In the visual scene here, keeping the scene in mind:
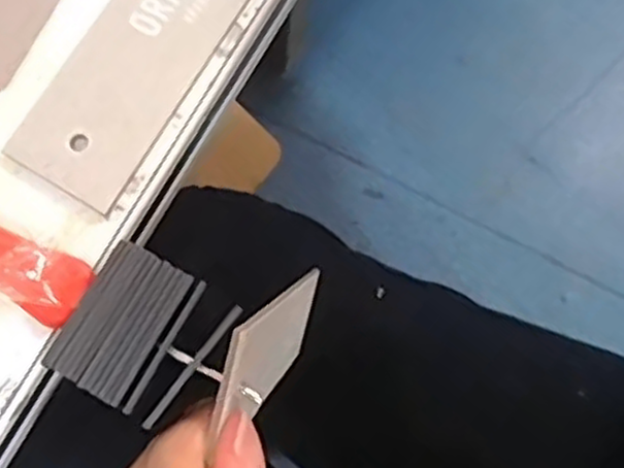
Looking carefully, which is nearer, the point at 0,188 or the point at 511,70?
the point at 0,188

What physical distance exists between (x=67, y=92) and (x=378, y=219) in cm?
82.7

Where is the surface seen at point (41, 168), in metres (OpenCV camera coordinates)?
(-0.066, -0.016, 0.181)

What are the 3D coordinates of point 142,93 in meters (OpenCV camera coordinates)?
(-0.043, -0.035, 0.188)

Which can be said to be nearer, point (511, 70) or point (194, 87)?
point (194, 87)

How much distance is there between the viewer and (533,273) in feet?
3.232

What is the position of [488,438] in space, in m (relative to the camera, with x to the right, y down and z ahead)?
(0.099, 0.115, 0.473)

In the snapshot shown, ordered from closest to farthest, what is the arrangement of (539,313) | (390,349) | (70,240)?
(70,240)
(390,349)
(539,313)

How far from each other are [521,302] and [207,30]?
84.8cm

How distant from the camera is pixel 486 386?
0.490 meters

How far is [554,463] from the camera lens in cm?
46.0

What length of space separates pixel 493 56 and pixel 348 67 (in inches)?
7.51

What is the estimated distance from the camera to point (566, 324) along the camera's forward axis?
0.981m

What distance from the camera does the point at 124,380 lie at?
0.165m

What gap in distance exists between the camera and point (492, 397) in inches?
19.10

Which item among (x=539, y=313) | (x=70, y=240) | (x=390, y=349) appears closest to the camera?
(x=70, y=240)

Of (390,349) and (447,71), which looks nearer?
(390,349)

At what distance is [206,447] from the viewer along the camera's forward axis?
0.162 m

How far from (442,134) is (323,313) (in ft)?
1.891

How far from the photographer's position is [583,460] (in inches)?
18.09

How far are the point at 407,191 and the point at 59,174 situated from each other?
0.842 m

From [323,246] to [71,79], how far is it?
353 millimetres

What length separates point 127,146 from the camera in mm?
185
